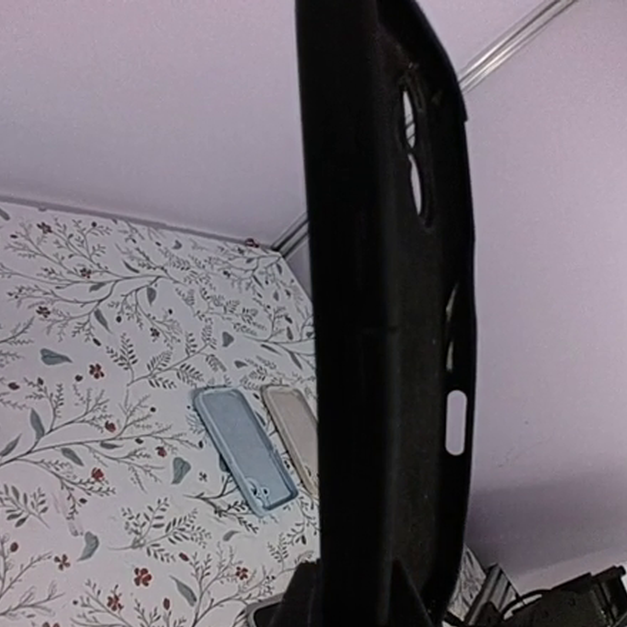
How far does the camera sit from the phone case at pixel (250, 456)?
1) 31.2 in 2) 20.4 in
2

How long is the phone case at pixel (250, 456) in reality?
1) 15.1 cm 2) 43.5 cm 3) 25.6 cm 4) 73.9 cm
1

